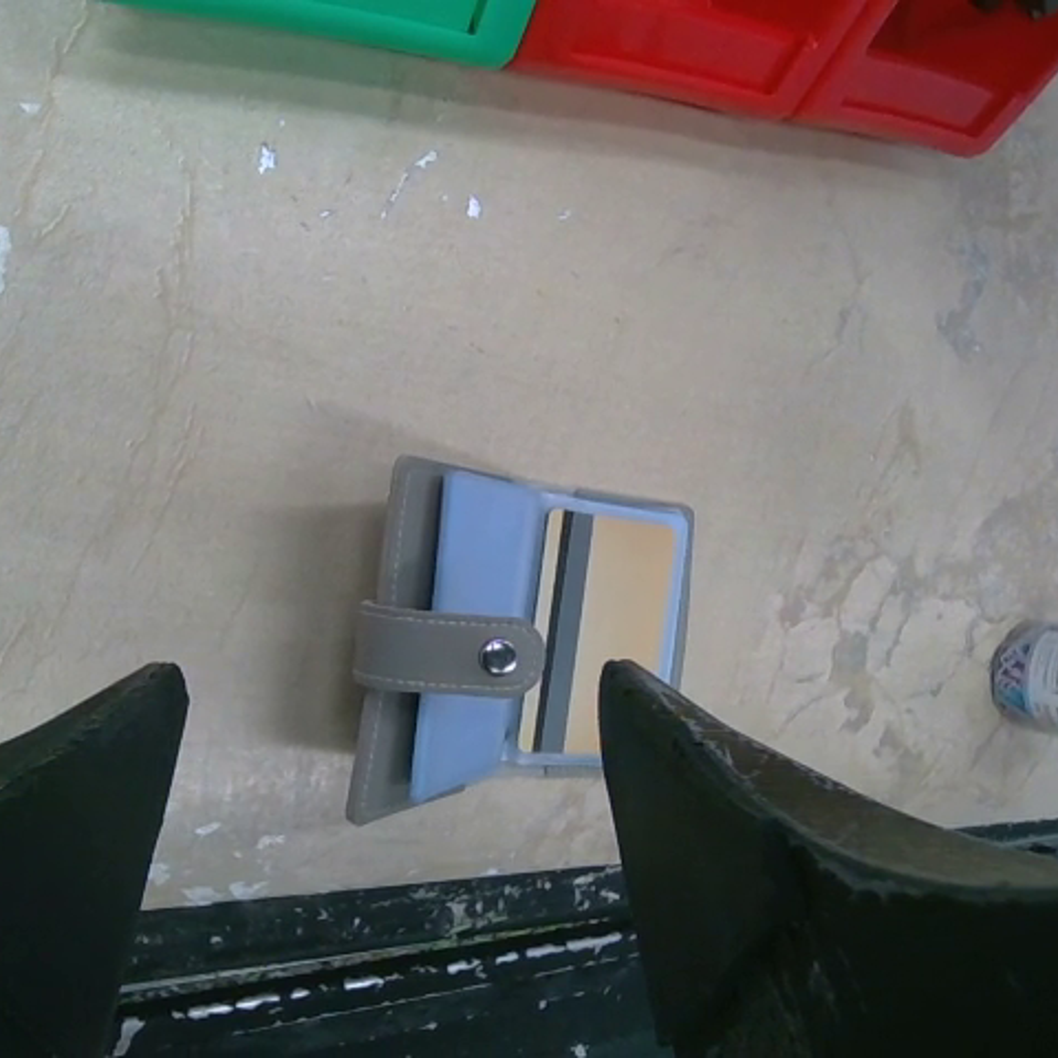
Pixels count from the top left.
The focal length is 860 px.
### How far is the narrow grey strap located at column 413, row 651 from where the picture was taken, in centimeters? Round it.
22 centimeters, roughly.

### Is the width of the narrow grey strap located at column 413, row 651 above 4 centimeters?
No.

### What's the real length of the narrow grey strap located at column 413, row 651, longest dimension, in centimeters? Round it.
Somewhere around 5 centimeters.

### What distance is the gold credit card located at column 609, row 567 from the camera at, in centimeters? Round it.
About 31 centimeters from the camera.

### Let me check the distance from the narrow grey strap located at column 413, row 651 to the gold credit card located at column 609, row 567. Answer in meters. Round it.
roughly 0.11 meters

